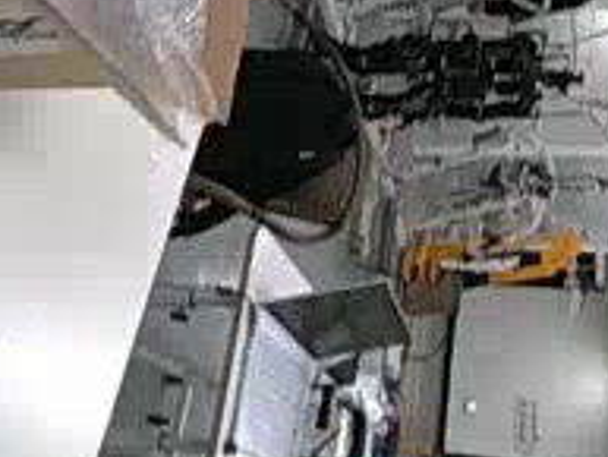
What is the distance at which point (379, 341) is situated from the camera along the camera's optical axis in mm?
1400

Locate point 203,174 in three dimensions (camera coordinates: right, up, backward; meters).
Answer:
(-0.226, 0.121, -1.546)

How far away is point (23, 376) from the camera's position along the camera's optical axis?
494 mm

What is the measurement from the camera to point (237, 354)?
3.759 ft

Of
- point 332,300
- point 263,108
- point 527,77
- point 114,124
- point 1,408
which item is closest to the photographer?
point 1,408

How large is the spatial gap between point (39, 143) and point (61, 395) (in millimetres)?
195

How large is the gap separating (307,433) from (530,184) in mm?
3076

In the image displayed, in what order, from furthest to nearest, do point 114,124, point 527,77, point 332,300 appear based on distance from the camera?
point 527,77
point 332,300
point 114,124

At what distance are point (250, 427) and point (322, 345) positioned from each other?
0.280m

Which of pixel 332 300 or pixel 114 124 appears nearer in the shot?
pixel 114 124

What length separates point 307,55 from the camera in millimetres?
1602

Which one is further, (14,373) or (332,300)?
(332,300)

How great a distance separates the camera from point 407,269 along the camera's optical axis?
6602 mm

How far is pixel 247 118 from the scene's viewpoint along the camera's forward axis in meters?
1.507

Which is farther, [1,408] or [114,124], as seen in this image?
[114,124]

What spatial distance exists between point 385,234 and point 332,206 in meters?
3.924

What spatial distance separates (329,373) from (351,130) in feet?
1.784

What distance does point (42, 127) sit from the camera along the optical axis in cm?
50.0

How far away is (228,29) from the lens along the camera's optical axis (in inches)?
18.46

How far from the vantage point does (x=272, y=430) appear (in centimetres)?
128.4

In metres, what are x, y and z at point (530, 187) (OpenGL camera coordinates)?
(1.379, 0.250, -4.116)

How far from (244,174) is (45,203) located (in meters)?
1.029

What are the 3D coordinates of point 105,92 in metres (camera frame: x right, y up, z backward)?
(-0.166, 0.114, -0.576)
